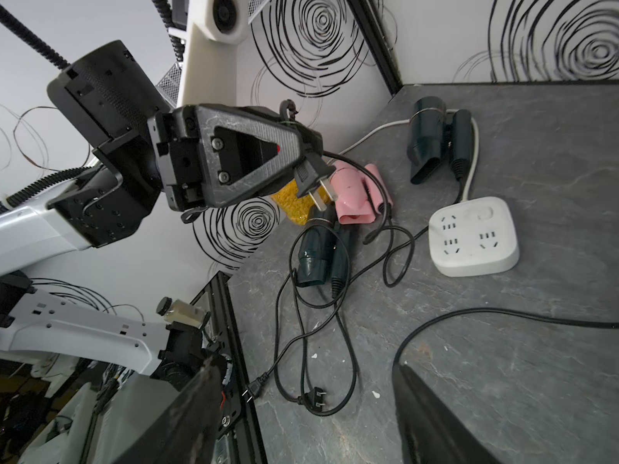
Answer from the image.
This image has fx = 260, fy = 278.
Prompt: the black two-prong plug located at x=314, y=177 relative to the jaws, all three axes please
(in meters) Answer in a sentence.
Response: Move 0.003 m right, 0.045 m up and 0.091 m forward.

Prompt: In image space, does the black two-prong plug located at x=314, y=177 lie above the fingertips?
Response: Yes.

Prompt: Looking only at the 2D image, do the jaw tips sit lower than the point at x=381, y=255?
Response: Yes.

